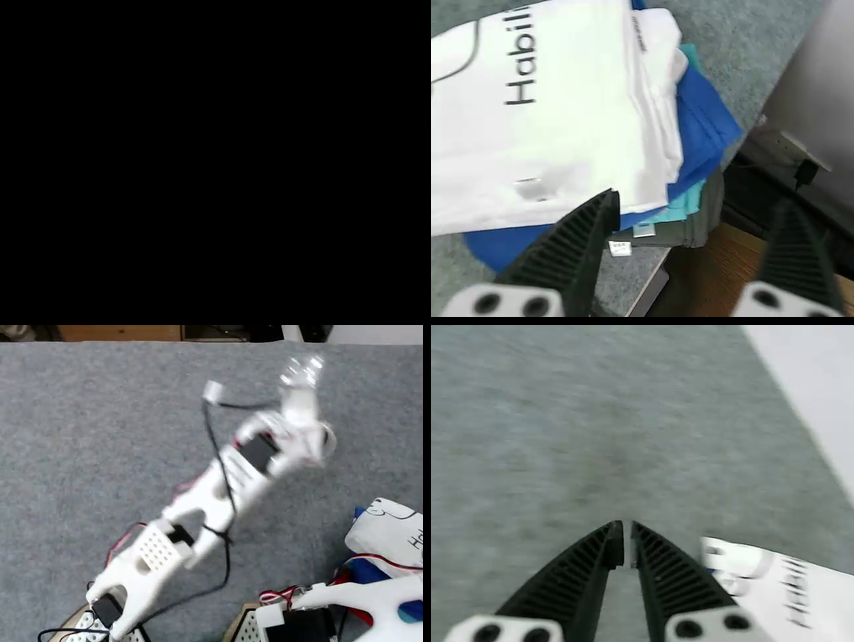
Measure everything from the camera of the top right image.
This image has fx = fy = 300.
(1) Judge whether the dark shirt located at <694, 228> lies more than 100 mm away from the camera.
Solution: yes
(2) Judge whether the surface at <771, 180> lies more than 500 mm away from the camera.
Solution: yes
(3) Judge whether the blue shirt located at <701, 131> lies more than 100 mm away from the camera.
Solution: yes
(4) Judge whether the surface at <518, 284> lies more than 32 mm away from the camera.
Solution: yes
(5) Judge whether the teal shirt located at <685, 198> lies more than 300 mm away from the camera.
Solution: no
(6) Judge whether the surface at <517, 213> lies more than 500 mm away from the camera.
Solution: no
